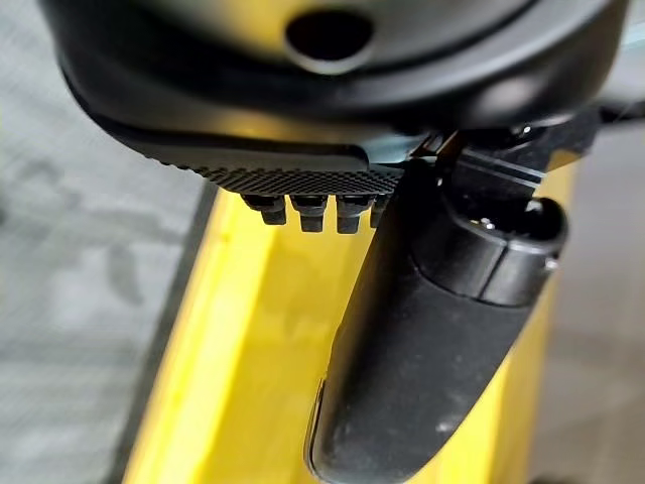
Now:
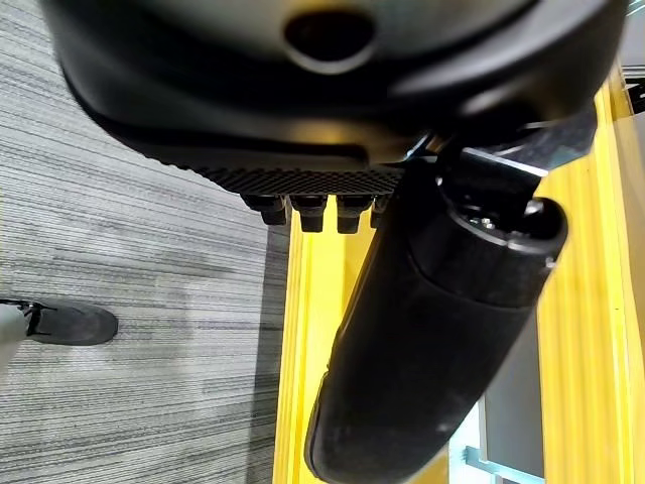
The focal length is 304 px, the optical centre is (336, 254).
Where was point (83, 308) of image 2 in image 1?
out of view
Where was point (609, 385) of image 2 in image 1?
hidden
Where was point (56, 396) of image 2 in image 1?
out of view
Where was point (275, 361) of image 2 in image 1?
[179, 302]
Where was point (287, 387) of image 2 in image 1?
[181, 320]
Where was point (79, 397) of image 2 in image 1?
out of view
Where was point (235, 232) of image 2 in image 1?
hidden
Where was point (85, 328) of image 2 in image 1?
out of view
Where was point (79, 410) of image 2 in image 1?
out of view
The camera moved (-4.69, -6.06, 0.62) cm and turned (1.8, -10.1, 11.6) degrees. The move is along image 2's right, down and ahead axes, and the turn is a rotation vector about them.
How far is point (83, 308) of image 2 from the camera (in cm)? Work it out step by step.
Match in image 1: out of view, so can't triangulate
Estimated depth: about 46.6 cm
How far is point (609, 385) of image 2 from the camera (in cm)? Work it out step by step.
Match in image 1: hidden, so can't triangulate
Estimated depth: about 21.3 cm
